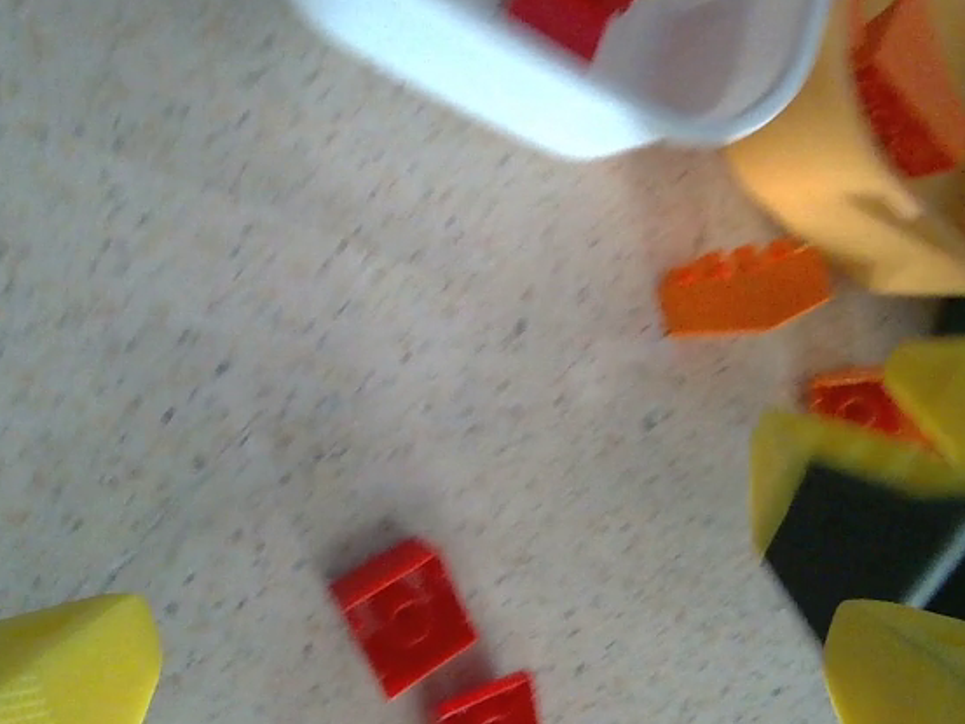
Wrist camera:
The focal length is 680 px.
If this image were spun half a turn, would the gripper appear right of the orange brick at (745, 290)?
yes
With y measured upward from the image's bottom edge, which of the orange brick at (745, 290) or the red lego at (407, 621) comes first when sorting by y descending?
the orange brick
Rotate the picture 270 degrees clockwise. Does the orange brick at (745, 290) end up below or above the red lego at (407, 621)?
above
